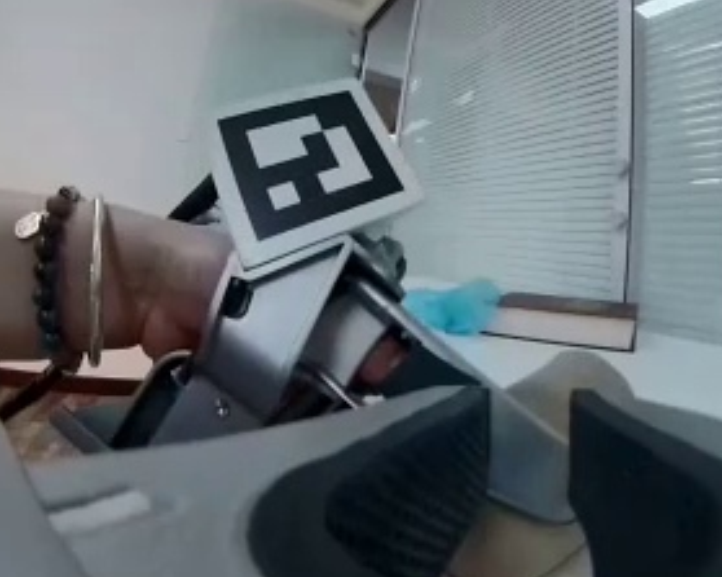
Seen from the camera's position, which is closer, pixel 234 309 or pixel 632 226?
pixel 234 309

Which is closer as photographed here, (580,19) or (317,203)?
(317,203)

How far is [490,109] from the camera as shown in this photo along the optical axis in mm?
981

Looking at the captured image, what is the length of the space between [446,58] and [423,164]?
0.40 meters

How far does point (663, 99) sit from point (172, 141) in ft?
7.82

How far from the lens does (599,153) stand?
24.54 inches

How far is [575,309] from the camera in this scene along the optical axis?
51.5 cm

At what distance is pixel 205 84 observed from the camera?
85.22 inches

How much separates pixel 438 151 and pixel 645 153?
31.89 inches

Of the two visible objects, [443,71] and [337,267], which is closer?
[337,267]

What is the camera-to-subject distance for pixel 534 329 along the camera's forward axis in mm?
517

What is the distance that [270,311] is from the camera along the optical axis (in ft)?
0.44

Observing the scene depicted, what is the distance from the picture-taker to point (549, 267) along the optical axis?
0.78 metres

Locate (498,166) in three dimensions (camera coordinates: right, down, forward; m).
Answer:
(0.349, -0.318, 0.951)

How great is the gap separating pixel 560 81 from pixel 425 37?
0.90 m

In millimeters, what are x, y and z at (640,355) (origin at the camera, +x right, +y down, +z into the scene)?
(351, 109, 427)

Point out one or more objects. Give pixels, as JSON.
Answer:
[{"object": "case", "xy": [568, 389]}]

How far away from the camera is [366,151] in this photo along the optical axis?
0.14 m
